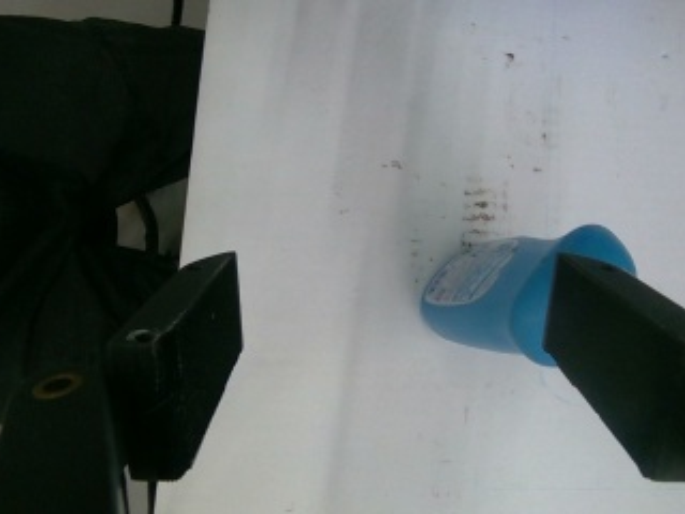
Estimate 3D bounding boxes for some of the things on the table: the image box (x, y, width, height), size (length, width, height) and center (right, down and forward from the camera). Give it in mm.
1. blue plastic bottle: [422, 225, 214, 141], [82, 45, 163], [96, 18, 304] mm

